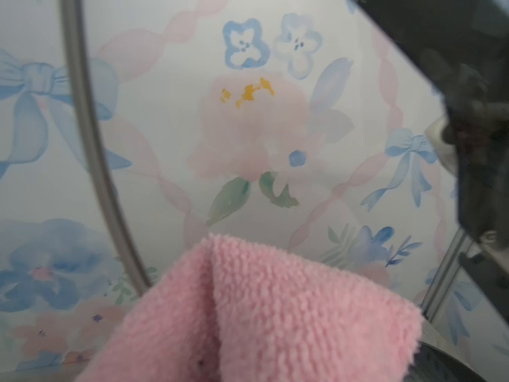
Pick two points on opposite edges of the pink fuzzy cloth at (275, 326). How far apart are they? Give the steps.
Actual size: about 7.7 cm
Opposite edges: (119, 326), (421, 326)
Size in the image = 421 - 119 = 302 px
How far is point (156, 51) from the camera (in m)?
0.311
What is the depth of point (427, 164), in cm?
54.6
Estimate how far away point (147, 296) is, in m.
0.071
